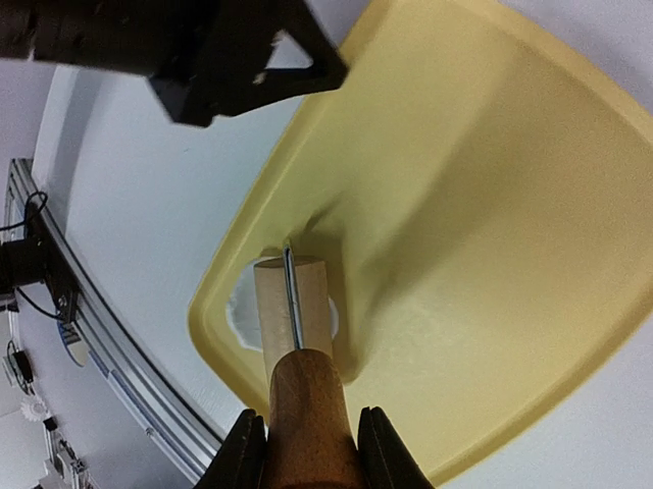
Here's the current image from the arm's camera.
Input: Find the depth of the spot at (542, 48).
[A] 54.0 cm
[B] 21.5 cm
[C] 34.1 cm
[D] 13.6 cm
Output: D
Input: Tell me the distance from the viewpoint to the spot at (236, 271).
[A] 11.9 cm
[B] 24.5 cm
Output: B
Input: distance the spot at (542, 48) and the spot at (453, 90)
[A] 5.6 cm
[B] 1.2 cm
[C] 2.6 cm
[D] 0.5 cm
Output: A
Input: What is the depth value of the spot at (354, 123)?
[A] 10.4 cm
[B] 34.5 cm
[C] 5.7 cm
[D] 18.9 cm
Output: D
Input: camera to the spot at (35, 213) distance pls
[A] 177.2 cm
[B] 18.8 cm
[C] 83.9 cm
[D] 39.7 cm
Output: D
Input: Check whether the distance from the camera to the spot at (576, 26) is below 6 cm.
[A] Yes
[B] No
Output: B
